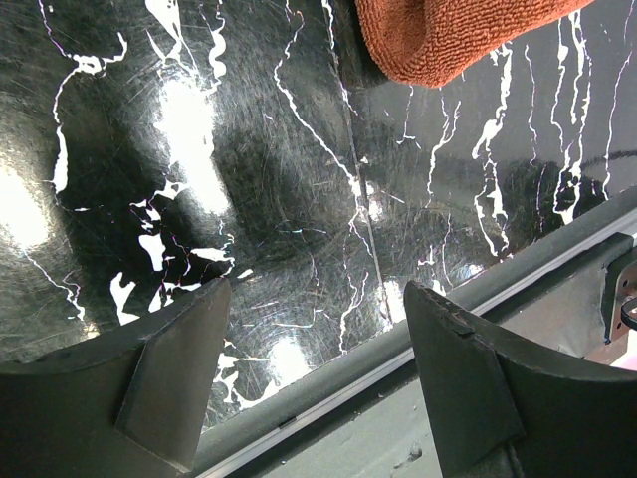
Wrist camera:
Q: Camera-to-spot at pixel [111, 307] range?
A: Approx. 13.7 cm.
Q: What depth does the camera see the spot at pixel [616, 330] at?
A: Approx. 29.6 cm.
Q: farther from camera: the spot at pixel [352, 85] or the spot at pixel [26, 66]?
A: The spot at pixel [352, 85].
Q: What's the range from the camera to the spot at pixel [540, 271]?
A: Approx. 26.6 cm.
